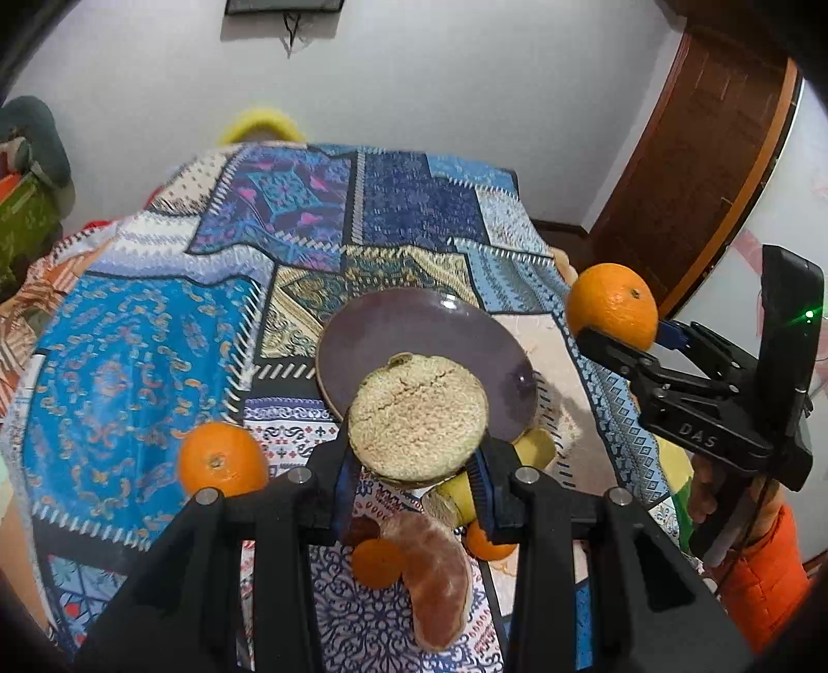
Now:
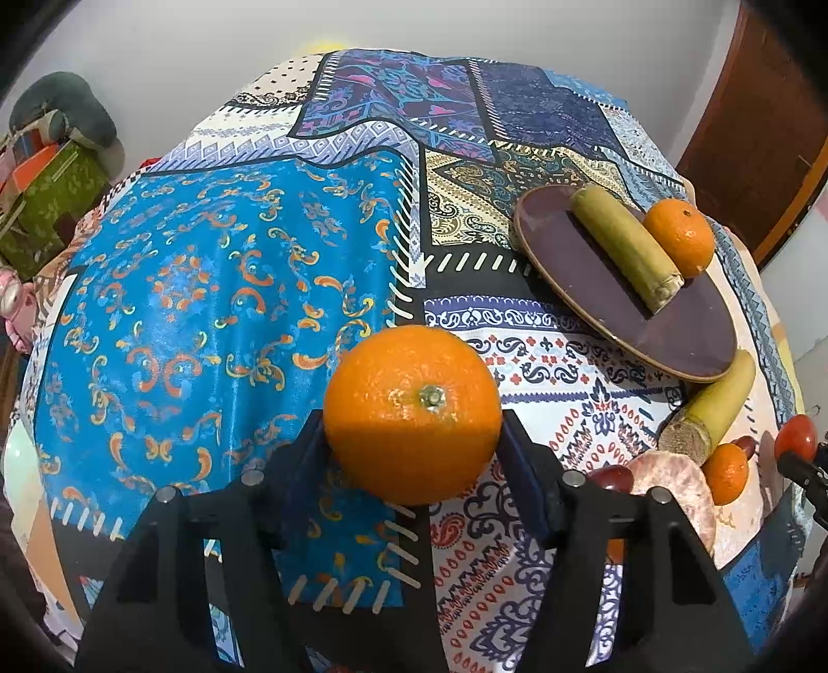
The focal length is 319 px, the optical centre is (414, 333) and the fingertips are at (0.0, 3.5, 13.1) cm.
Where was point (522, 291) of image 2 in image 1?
[313, 392]
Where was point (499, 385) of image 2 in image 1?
[281, 457]
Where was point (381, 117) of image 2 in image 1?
[246, 241]
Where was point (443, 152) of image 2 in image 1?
[295, 267]
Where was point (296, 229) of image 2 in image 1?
[176, 345]
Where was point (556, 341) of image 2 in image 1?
[329, 429]
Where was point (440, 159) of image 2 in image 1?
[289, 275]
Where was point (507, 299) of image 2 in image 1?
[299, 399]
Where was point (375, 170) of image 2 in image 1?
[230, 297]
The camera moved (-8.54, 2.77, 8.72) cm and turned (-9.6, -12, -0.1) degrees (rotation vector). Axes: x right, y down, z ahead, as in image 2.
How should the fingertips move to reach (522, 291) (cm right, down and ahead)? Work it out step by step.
Match in image 1: (313, 392)
Lens distortion: too large to triangulate
Depth ≈ 16.3 cm
Right of the camera ≈ 5.8 cm
Down from the camera ≈ -2.3 cm
Offset = (right, down, depth) - fingertips = (5.8, -2.3, 16.3) - (0.0, 3.5, 13.1) = (5.8, -5.8, 3.2) cm
Between the fingers? no
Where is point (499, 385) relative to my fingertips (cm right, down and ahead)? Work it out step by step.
Match in image 1: (281, 457)
Lens distortion: too large to triangulate
Depth ≈ 13.6 cm
Right of the camera = (x - centre x) · depth / focal length = (499 - 414) · 13.6 / 319 = 3.6 cm
Down from the camera = (y - centre y) · depth / focal length = (385 - 333) · 13.6 / 319 = 2.2 cm
Offset = (right, down, depth) - fingertips = (3.6, 2.2, 13.6) - (0.0, 3.5, 13.1) = (3.6, -1.3, 0.5) cm
Between the fingers? maybe
